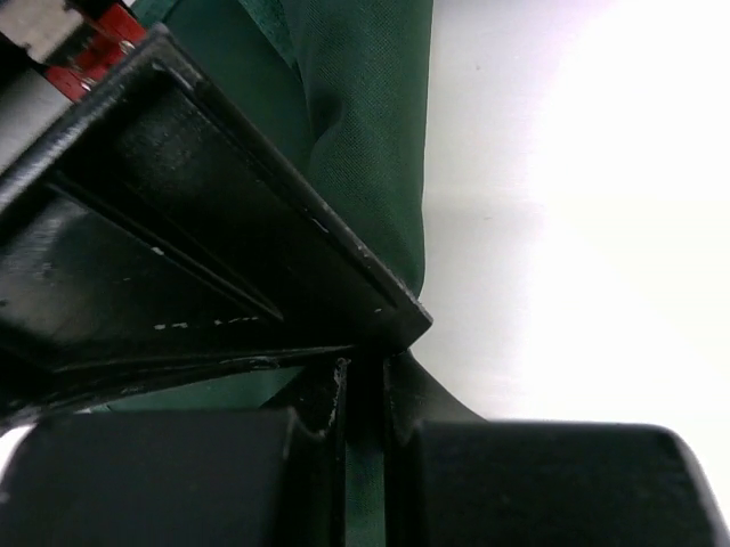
<question>Figure out whether the point at x=278, y=311 or the point at x=599, y=209 is nearer the camera. Answer in JSON.</question>
<answer>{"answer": "point at x=278, y=311"}</answer>
<question>Figure out whether the napkin near x=371, y=137 or the point at x=212, y=255 is nearer the camera. Answer in JSON.</question>
<answer>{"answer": "point at x=212, y=255"}</answer>
<question>Figure out whether the point at x=446, y=516 or the point at x=591, y=345 is nearer the camera. Answer in JSON.</question>
<answer>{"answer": "point at x=446, y=516"}</answer>
<question>Figure out whether the point at x=81, y=524 or the point at x=188, y=170 is nearer the camera. Answer in JSON.</question>
<answer>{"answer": "point at x=81, y=524"}</answer>
<question>dist the napkin near x=371, y=137 to the point at x=81, y=524 (centimeters)? Answer in JSON.</question>
<answer>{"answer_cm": 11.1}</answer>
<question>If I drew a straight line from the point at x=212, y=255 to the point at x=591, y=345, how long would it be (centimeters)? Answer in JSON.</question>
<answer>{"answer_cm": 11.6}</answer>
